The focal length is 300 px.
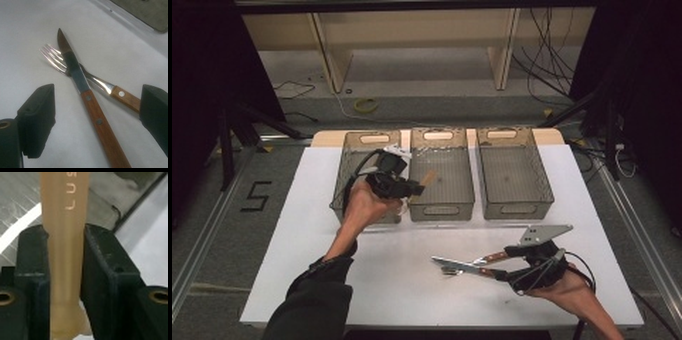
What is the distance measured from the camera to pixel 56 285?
9.0 cm

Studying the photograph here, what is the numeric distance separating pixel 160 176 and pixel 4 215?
0.120 metres

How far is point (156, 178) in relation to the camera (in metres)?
0.197

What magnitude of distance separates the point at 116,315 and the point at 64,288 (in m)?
0.019

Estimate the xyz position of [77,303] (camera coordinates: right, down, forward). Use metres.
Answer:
(-0.002, 0.014, 0.092)

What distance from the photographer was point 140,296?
7.3 cm

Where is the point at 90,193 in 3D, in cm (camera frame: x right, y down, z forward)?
(0.5, -5.5, 26.7)

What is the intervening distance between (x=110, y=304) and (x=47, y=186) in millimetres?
36

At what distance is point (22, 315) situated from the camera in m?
0.064

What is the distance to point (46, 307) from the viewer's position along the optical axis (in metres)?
0.076

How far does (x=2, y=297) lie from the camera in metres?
0.070

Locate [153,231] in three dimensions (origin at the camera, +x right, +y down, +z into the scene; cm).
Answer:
(5.9, -2.2, 27.4)

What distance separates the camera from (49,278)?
7.5 cm

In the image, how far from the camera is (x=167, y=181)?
0.979ft

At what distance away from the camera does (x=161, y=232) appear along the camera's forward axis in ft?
0.904

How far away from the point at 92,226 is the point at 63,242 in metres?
0.014
